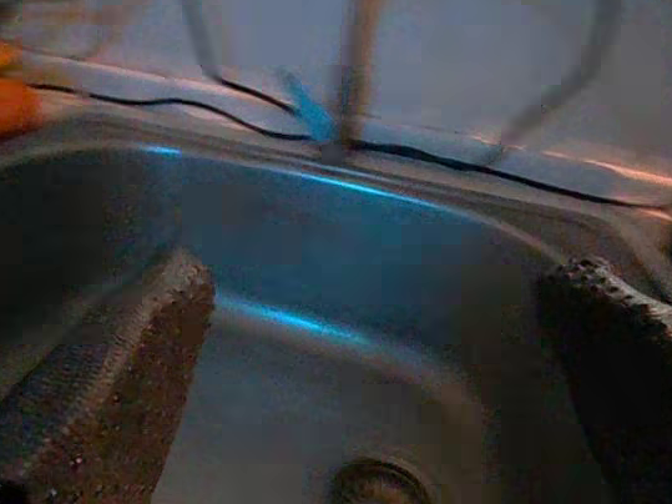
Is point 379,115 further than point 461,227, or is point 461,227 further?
point 379,115

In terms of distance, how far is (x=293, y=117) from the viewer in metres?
0.49

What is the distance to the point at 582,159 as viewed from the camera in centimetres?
47.9

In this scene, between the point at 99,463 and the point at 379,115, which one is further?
the point at 379,115

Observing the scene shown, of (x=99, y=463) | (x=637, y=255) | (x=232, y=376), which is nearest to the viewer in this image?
(x=99, y=463)

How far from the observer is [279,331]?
49.1cm

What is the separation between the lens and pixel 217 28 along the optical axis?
18.63 inches

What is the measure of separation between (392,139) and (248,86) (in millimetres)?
152

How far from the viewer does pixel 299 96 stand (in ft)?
1.48

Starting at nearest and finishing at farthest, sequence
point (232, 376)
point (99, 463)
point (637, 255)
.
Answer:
point (99, 463) → point (637, 255) → point (232, 376)

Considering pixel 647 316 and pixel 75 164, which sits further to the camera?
pixel 75 164

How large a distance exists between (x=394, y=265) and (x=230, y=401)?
18.4 centimetres

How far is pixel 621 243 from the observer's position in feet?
1.31

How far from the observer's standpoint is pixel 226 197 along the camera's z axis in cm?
46.0

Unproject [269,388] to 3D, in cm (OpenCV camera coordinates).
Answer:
(-5.9, 12.0, 44.5)

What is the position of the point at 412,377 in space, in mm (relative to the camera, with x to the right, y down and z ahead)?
(70, 116, 469)

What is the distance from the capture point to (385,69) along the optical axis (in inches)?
18.77

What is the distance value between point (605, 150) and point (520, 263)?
167mm

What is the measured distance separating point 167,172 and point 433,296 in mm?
265

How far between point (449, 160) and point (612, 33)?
0.17m

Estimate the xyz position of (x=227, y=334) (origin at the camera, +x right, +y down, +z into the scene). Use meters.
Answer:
(-0.105, 0.079, 0.486)

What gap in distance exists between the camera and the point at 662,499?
6.7 cm

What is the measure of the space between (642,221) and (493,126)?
0.520ft
